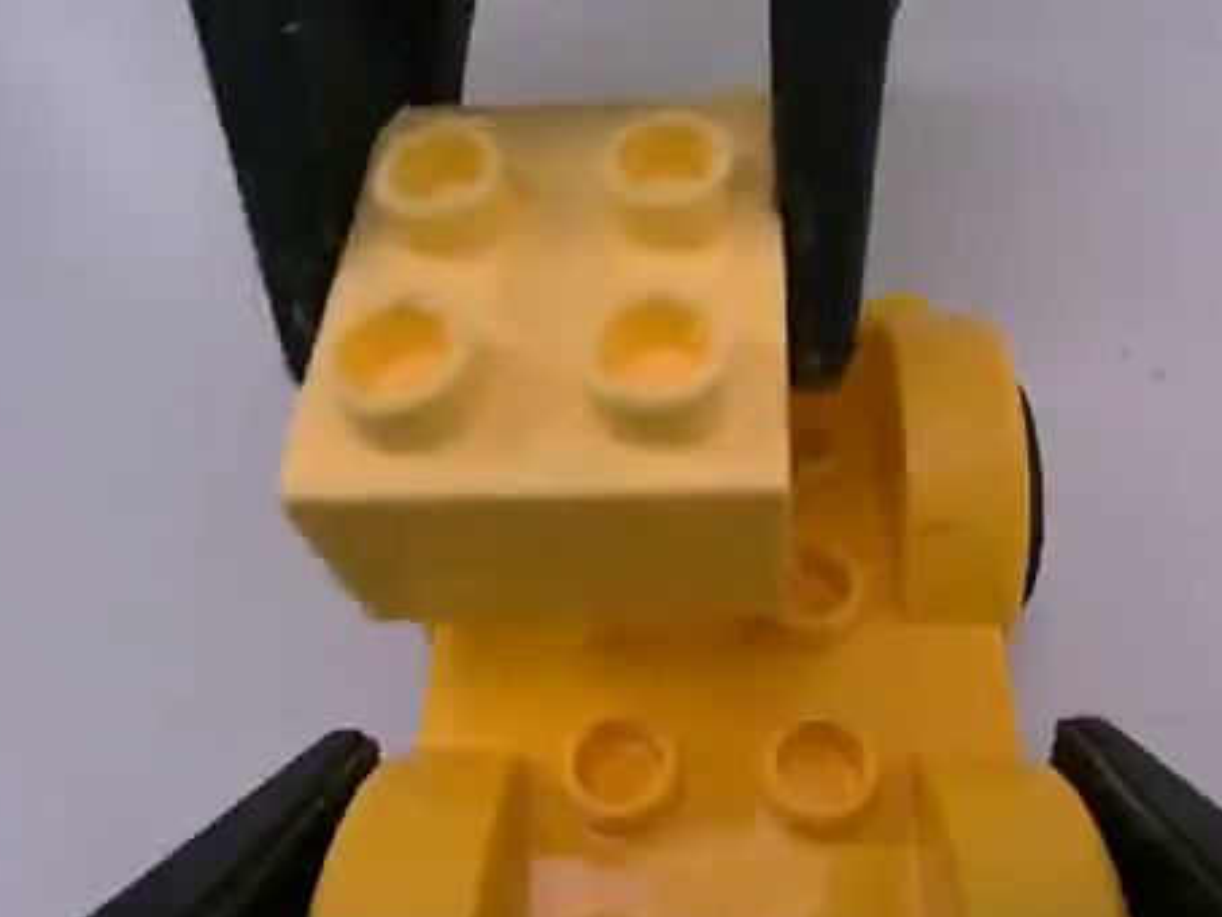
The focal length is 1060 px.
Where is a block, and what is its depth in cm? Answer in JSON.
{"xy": [540, 424], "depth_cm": 7.0}
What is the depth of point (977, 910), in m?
0.07
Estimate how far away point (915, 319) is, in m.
0.10
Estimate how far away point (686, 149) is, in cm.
8.1
